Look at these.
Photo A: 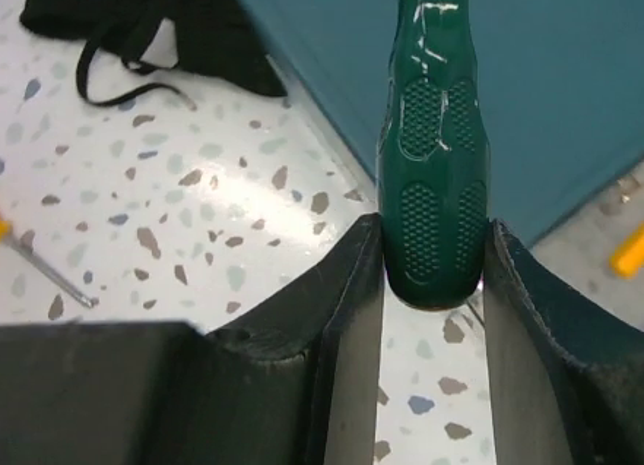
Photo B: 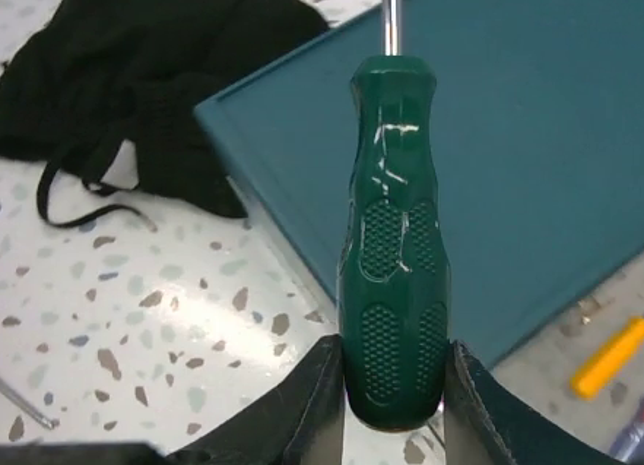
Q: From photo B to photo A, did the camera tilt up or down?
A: down
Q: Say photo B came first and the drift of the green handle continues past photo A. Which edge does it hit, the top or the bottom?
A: the top
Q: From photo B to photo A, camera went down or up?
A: down
